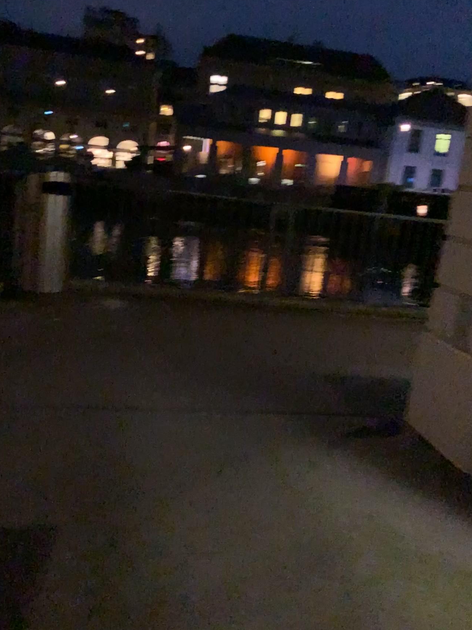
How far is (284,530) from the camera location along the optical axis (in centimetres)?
230

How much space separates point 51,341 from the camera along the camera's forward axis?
4323 millimetres

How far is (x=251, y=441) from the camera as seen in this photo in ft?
10.0

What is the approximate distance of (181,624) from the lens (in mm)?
1783

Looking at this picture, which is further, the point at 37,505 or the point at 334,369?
the point at 334,369

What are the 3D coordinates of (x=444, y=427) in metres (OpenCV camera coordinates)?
(1.11, 0.60, 3.12)

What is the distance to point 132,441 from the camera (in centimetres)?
292

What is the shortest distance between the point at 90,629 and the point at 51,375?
7.02 feet

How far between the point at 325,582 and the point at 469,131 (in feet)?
7.59

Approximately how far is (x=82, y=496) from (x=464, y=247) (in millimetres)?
2204

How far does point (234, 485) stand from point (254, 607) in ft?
2.43

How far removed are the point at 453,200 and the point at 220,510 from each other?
6.40 ft

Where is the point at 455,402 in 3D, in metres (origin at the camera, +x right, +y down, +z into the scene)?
(1.14, 0.45, 3.03)

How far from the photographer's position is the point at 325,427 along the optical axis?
335 cm

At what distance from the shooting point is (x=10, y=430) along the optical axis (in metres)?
2.94

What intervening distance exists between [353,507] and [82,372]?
1995mm

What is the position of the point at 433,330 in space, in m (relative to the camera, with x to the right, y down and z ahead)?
(1.09, 0.09, 3.22)

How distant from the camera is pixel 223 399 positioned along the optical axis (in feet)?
11.7

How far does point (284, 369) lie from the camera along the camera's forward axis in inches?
168
